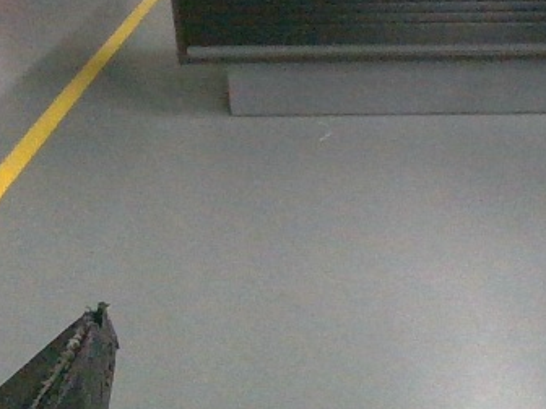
How far is the surface at 421,47 from where the picture was taken? Roughly is fine. Spell it out.
One hundred thirty-one centimetres

what depth is the surface at 57,120 at
Roughly is fine. Spell it out.
One hundred sixty-two centimetres

From where this photo was taken, how far away is the surface at 428,21? Roughly is fine. Spell it out.
One hundred twenty-nine centimetres

Estimate the camera's range to the surface at 524,43. Roughly is fine. Spell it out.
One hundred thirty centimetres

